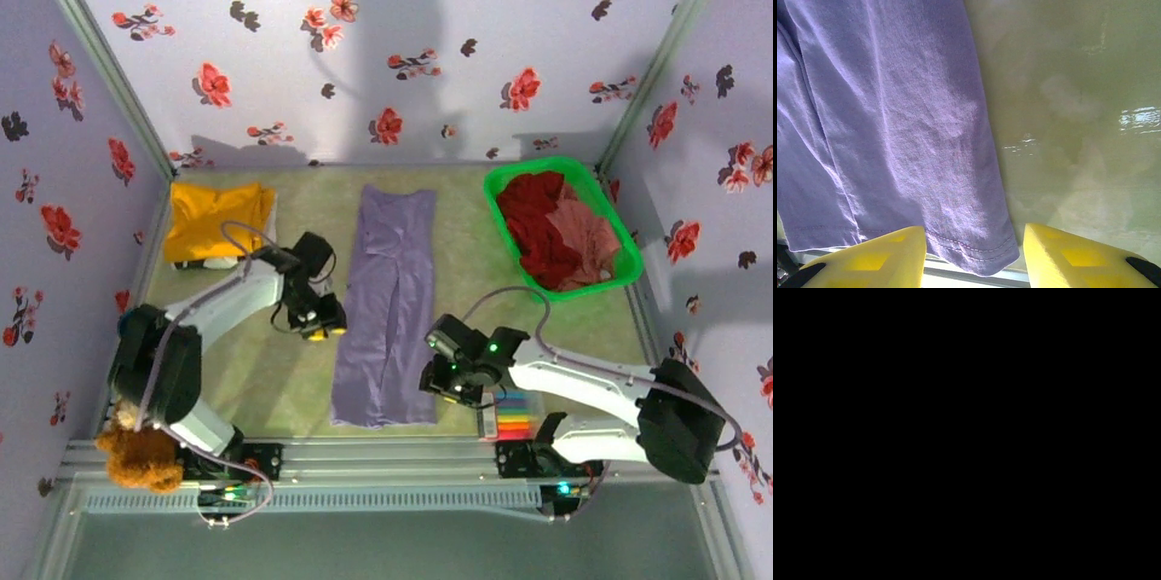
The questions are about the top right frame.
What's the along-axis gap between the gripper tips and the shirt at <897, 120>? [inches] 1.8
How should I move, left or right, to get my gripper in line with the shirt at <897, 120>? left
